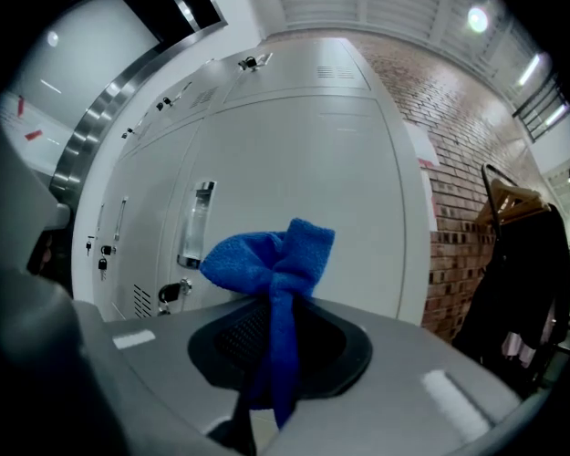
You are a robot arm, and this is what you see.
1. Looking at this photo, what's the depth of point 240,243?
about 0.110 metres
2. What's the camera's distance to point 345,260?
about 0.108 metres
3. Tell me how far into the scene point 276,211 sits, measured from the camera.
about 0.129 metres
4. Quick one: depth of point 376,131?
about 0.124 metres
